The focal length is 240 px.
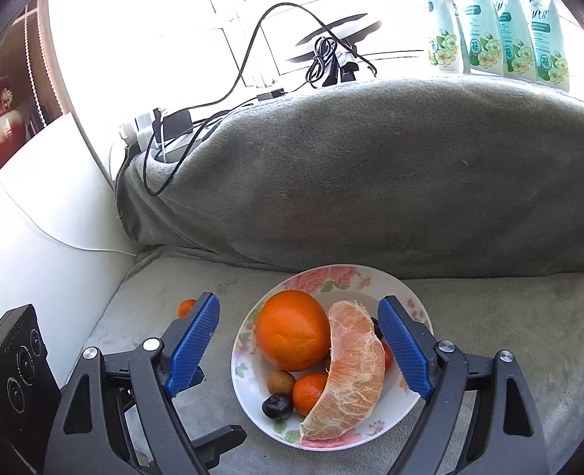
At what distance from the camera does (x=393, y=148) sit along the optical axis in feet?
0.478

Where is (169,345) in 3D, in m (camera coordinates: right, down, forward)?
(-0.045, 0.039, 0.071)

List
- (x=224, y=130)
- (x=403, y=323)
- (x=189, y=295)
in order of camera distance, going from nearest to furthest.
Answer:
(x=403, y=323) < (x=224, y=130) < (x=189, y=295)

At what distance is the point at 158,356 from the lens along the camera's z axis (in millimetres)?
65

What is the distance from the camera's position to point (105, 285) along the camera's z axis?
0.392 m

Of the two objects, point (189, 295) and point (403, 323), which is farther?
point (189, 295)

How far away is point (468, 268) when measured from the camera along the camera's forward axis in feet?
0.636

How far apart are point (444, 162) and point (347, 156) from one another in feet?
0.239

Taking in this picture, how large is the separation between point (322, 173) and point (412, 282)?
15.3 cm

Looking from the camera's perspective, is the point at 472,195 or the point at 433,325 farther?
the point at 433,325

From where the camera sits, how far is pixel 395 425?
0.130 m

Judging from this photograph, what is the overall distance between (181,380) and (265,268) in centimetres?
26.0

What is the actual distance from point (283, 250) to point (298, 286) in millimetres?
51

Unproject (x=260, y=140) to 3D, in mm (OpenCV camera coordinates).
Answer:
(-26, -77, 177)

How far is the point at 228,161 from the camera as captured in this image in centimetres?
20.3

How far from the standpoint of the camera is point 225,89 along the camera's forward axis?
739 mm

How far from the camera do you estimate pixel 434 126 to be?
122mm
